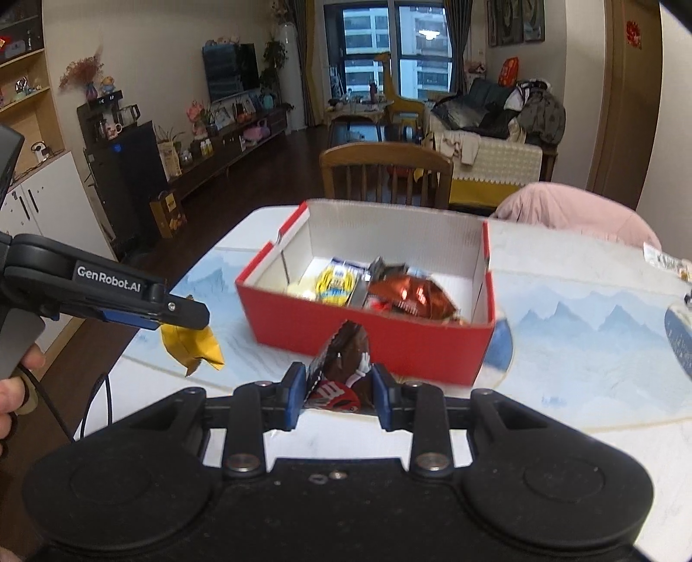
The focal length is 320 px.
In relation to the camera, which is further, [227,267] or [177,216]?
[177,216]

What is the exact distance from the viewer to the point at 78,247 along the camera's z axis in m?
1.491

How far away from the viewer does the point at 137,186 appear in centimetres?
187.7

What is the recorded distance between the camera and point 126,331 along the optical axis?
1499 millimetres

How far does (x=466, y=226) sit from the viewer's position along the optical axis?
430 millimetres

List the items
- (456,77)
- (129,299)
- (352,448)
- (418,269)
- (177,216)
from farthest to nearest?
1. (456,77)
2. (177,216)
3. (418,269)
4. (352,448)
5. (129,299)

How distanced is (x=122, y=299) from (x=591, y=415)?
0.458 m

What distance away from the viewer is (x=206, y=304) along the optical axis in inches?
19.19

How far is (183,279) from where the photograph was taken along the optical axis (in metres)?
0.544

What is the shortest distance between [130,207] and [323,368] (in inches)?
93.37

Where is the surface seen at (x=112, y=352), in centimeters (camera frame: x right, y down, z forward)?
(-121.4, 30.7, 138.6)

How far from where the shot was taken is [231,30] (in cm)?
276.4

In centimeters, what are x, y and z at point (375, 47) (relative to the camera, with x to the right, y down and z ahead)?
(52.8, -371.1, 378.0)

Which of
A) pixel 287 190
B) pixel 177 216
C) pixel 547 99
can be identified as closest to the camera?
pixel 547 99

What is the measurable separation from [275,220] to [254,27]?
437.9 cm

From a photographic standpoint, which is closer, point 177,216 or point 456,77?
point 177,216

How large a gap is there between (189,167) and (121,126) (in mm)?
834

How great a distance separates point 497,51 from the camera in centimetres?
262.8

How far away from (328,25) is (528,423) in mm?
5417

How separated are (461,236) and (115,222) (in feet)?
8.062

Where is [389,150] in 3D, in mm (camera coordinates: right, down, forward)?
(164, -474, 976)

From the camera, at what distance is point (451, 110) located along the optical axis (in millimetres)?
2187

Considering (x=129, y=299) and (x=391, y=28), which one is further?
(x=391, y=28)
